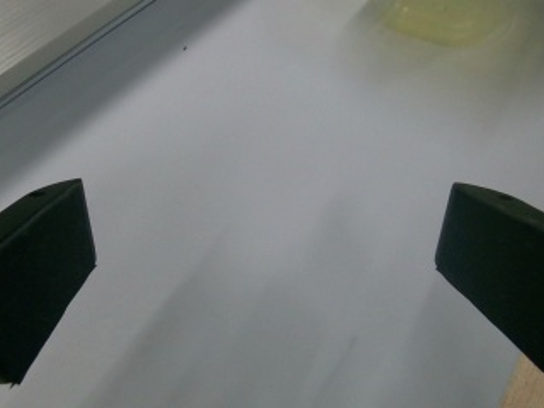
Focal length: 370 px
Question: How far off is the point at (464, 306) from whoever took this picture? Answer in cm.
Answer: Close to 14cm.

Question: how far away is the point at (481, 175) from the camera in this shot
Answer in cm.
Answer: Close to 17cm.

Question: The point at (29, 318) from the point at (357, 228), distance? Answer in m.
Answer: Looks like 0.12m.

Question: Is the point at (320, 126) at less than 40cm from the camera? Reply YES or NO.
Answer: YES

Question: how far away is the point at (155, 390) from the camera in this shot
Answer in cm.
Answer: 12cm.

